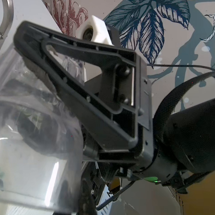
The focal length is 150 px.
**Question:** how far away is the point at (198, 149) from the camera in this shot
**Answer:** Approximately 15.4 centimeters.

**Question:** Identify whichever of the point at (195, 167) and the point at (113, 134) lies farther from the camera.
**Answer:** That's the point at (195, 167).

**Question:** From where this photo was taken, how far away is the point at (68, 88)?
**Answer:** Roughly 7.5 centimeters.

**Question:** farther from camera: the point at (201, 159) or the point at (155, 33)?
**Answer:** Looks like the point at (155, 33).

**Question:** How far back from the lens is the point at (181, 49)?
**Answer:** 56.3 centimeters, roughly.

